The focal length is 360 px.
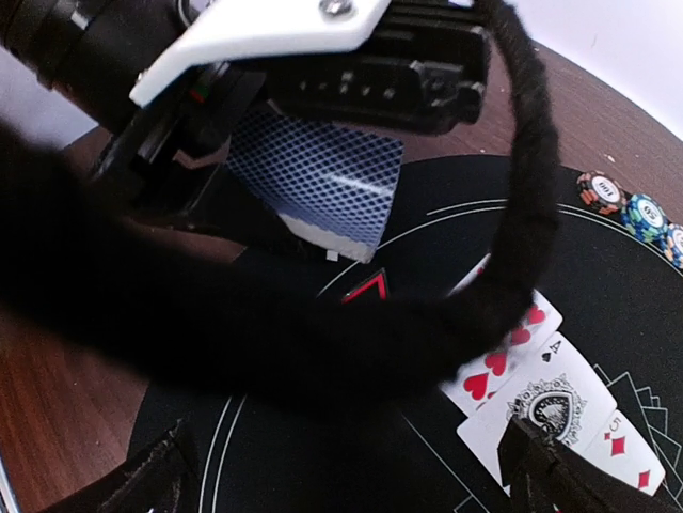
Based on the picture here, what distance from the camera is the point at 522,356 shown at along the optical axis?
17.5 cm

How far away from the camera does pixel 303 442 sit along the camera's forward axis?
15.3 cm

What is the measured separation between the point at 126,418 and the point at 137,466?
121mm

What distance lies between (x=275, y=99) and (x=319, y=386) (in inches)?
5.20

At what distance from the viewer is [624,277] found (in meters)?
0.201

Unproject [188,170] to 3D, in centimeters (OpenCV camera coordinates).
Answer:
(-5.2, -2.7, 10.9)

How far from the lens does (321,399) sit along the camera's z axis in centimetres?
16.4

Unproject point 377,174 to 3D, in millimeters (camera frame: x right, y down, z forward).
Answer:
(13, -32, 148)

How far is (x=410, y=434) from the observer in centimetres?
15.5

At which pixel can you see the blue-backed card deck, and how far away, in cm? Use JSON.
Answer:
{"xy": [321, 176], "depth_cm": 14.6}

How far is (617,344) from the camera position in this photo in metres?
0.176

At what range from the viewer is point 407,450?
0.151 meters

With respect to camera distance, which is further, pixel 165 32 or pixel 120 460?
pixel 120 460

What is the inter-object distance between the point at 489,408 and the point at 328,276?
0.111 m

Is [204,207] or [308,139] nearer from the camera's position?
[204,207]

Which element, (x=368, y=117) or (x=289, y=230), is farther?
(x=289, y=230)

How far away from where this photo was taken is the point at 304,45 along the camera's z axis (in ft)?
0.211

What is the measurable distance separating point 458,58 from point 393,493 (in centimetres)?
16.8
